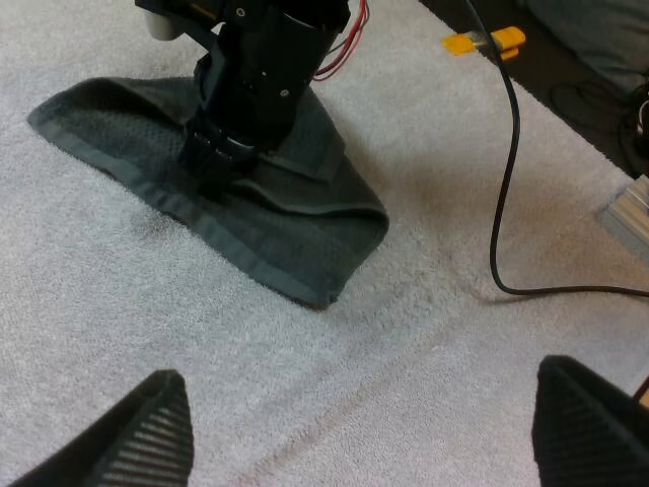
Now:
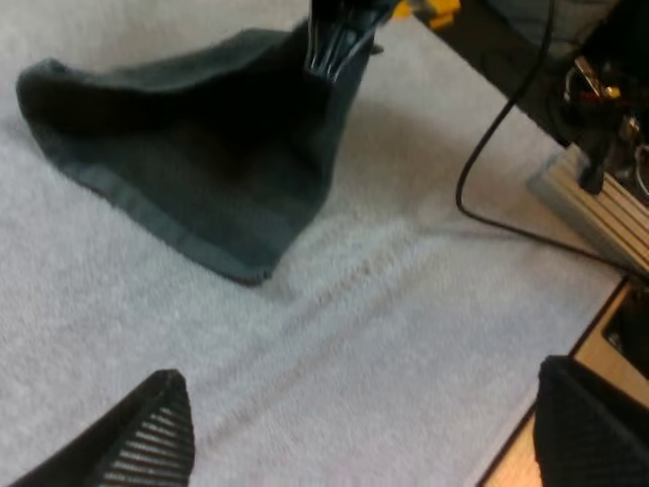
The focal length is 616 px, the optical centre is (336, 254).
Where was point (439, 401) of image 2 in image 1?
[502, 431]
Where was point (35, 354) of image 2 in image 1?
[119, 369]
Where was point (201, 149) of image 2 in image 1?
[273, 181]
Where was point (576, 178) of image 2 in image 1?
[646, 210]
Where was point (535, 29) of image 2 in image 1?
[606, 63]
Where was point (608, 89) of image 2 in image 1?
out of view
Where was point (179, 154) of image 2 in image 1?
[253, 186]
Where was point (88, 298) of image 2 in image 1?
[168, 319]
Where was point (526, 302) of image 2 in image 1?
[593, 335]
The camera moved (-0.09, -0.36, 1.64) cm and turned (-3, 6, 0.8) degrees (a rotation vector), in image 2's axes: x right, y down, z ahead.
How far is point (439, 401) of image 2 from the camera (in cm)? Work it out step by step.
In image 1: (502, 431)
Lens distortion: small
With the camera's turn undone = (502, 431) rotated by (3, -6, -0.8) degrees = (435, 391)
Shift in y = 391 - 401 = -10 px
Pixels from centre = 391 - 254 = 137 px
Depth = (focal length * move down - pixels from centre * move ahead) / shift = (616 * (-0.36) - 137 * 1.64) / (-10) = (-221.76 - 224.68) / (-10) = -446.44 / (-10) = 44.6 cm
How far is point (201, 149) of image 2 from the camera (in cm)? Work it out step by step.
In image 1: (273, 181)
Lens distortion: small
With the camera's turn undone = (273, 181) rotated by (3, -6, -0.8) degrees = (205, 148)
Shift in x = 205 - 201 = 4 px, too small to triangulate
Depth ~ 48.8 cm
